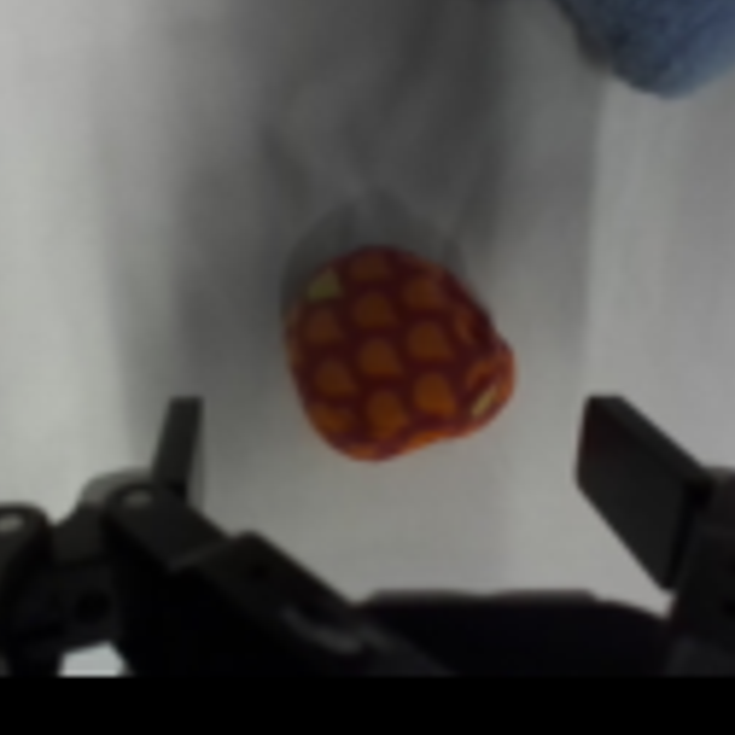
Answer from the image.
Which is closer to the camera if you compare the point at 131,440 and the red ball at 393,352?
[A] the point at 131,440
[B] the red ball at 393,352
[B] the red ball at 393,352
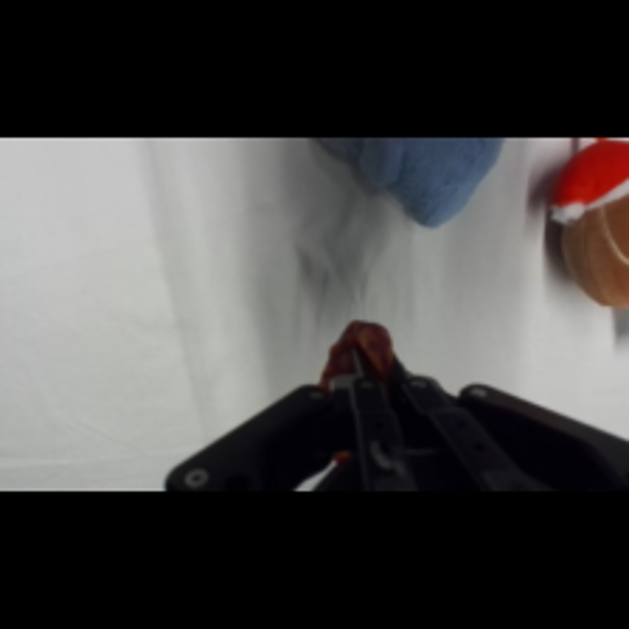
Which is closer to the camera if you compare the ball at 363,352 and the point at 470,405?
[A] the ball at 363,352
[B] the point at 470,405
[B] the point at 470,405
